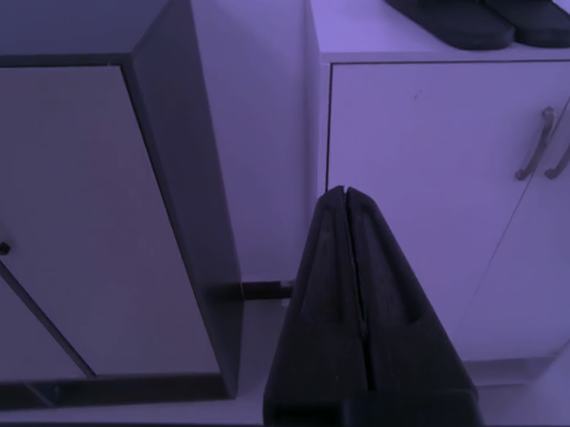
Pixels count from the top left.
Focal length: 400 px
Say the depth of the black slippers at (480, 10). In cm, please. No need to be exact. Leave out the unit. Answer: 36
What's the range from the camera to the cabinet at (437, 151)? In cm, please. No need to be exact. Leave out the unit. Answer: 40
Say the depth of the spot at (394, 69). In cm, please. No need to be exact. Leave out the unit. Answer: 35
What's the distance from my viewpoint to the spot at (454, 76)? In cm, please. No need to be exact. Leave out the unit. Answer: 35
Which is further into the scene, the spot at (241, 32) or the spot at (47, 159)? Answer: spot at (241, 32)
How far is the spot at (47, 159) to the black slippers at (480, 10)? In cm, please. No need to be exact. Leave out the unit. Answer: 41
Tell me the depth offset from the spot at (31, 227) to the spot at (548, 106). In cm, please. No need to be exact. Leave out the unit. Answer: -7
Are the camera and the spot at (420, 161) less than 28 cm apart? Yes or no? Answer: no
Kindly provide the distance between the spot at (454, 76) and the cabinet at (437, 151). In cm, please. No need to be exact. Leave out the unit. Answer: 8
